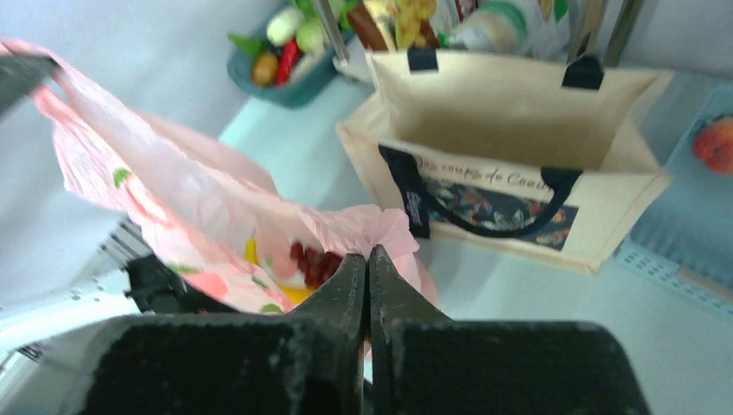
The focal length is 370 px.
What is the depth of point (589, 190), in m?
0.380
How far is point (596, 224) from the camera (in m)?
0.433
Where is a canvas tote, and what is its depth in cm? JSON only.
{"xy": [494, 144], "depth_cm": 55.9}
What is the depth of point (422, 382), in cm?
3.3
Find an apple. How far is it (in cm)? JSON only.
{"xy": [713, 138], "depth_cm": 53.1}
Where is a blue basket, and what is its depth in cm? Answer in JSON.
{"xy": [291, 95], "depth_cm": 78.6}
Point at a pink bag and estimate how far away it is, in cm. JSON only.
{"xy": [151, 170], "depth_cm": 33.0}
